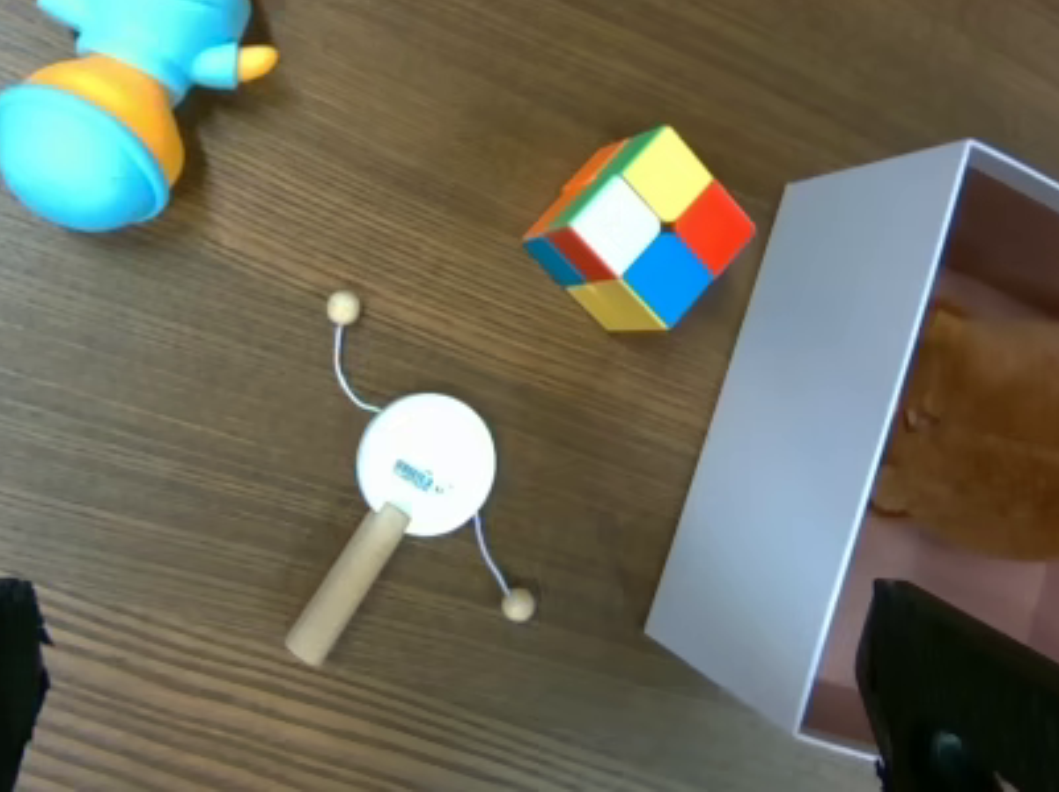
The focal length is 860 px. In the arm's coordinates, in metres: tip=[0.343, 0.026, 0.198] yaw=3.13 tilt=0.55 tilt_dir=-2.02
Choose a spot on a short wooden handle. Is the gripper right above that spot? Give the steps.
Short wooden handle: pixel (368, 550)
Spot straight below the gripper: (300, 431)
Gap right in the picture ≈ 0.023 m
Gap up in the picture ≈ -0.039 m
Picture right, in the arm's axes = (cos(yaw), sin(yaw)) = (cos(3.13), sin(3.13)) = (-1.000, 0.012)
Picture up, in the arm's axes = (-sin(yaw), cos(yaw)) = (-0.012, -1.000)
Move = gap right × picture right + gap up × picture up = 0.023 × (-1.000, 0.012) + (-0.039) × (-0.012, -1.000) = (-0.023, 0.039) m
Target = tip + move = (0.343, 0.026) + (-0.023, 0.039) = (0.320, 0.065) m
Length of the move = √((-0.023)² + 0.039²) = 0.045 m
Lined up (within 0.02 m)? 0.045 ≥ 0.02, so no
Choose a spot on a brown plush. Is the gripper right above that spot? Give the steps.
Brown plush: pixel (1025, 460)
Spot straight below the gripper: (300, 431)
Gap right in the picture ≈ 0.244 m
Gap up in the picture ≈ -0.007 m
Picture right, in the arm's axes = (cos(yaw), sin(yaw)) = (cos(3.13), sin(3.13)) = (-1.000, 0.012)
Picture up, in the arm's axes = (-sin(yaw), cos(yaw)) = (-0.012, -1.000)
Move = gap right × picture right + gap up × picture up = 0.244 × (-1.000, 0.012) + (-0.007) × (-0.012, -1.000) = (-0.244, 0.010) m
Target = tip + move = (0.343, 0.026) + (-0.244, 0.010) = (0.099, 0.036) m
Length of the move = √((-0.244)² + 0.010²) = 0.244 m
Lined up (within 0.02 m)? 0.244 ≥ 0.02, so no
